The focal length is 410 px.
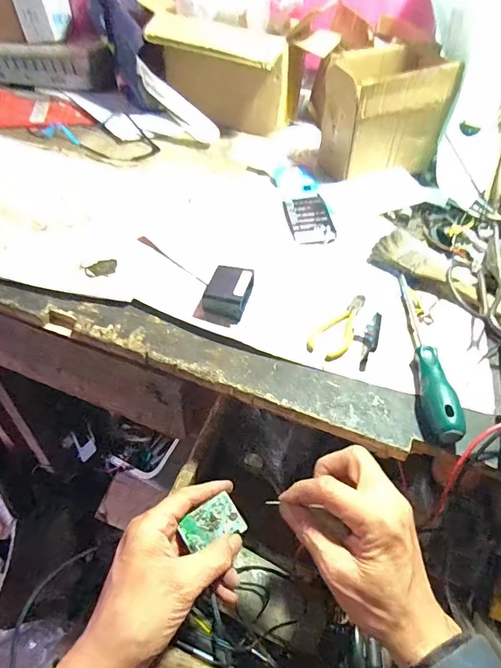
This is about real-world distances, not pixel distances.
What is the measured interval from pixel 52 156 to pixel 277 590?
2.160 feet

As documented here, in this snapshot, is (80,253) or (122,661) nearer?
(122,661)

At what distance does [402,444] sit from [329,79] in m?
0.47

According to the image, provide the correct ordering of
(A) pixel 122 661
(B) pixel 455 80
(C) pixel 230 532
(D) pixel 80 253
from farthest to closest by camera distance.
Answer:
(B) pixel 455 80 > (D) pixel 80 253 > (C) pixel 230 532 > (A) pixel 122 661

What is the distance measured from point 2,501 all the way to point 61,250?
0.73 meters

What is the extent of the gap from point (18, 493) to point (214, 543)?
0.81 metres

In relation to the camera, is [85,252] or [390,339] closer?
[390,339]

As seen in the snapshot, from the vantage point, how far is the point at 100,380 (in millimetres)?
519

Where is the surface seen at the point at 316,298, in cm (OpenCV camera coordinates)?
(7.2, -3.9, 45.0)

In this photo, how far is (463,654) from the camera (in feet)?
0.90

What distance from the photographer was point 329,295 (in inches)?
17.90

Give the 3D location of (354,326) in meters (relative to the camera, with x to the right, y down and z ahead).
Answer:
(0.106, -0.008, 0.421)

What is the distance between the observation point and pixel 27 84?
0.79 meters

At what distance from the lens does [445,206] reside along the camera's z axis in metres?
0.58

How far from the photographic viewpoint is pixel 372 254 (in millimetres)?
491

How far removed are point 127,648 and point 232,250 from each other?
0.39 metres

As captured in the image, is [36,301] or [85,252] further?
[85,252]

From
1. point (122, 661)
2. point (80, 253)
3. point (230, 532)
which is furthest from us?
point (80, 253)

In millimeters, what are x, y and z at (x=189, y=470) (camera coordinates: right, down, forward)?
(-60, 135, 407)

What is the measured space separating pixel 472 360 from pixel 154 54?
67.8cm

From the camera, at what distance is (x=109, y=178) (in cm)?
59.5

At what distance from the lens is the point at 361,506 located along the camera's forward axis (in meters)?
0.29

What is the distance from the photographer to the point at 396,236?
1.607ft
